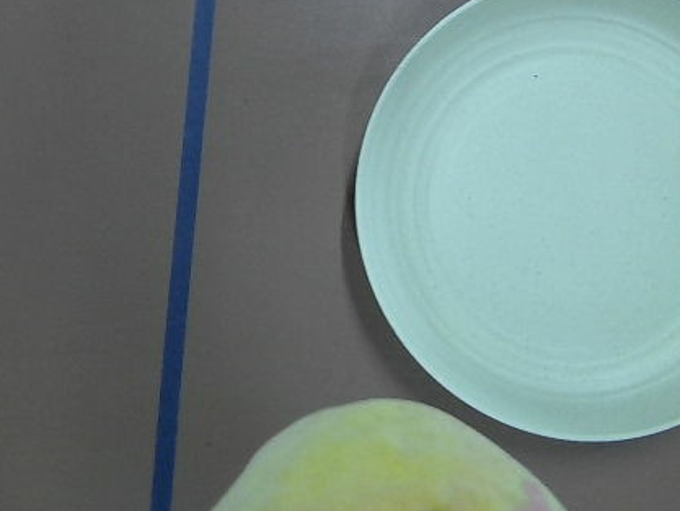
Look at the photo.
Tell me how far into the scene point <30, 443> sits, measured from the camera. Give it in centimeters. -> 38.1 centimeters
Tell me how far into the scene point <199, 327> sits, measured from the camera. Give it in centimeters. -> 38.5 centimeters
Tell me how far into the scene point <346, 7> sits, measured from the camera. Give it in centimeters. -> 38.8 centimeters
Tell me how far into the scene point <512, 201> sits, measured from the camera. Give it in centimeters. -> 38.9 centimeters
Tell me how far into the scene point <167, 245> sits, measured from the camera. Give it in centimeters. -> 38.4 centimeters
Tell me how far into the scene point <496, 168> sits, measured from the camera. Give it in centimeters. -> 38.8 centimeters
